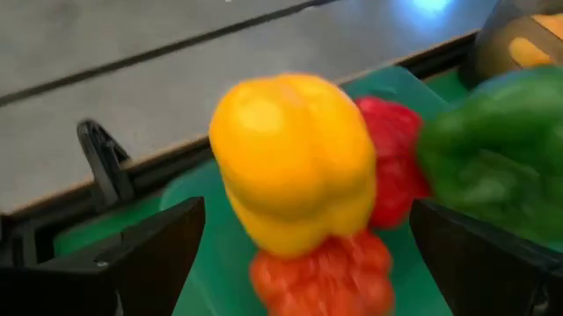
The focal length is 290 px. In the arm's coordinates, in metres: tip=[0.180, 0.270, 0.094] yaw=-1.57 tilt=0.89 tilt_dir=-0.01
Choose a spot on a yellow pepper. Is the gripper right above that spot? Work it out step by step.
Yellow pepper: at (294, 150)
Where the gripper would land: (310, 210)
Gap right in the picture ≈ -0.007 m
Gap up in the picture ≈ 0.009 m
Picture right, in the arm's axes = (cos(yaw), sin(yaw)) = (cos(-1.57), sin(-1.57)) = (0.001, -1.000)
Picture up, in the arm's axes = (-sin(yaw), cos(yaw)) = (1.000, 0.001)
Move = gap right * picture right + gap up * picture up = -0.007 * (0.001, -1.000) + 0.009 * (1.000, 0.001) = (0.009, 0.007) m
New position = tip + move = (0.180, 0.270) + (0.009, 0.007) = (0.189, 0.277) m
Length of the move = sqrt(0.009^2 + 0.007^2) = 0.011 m
Lined up (within 0.02 m)? 0.011 < 0.02, so yes
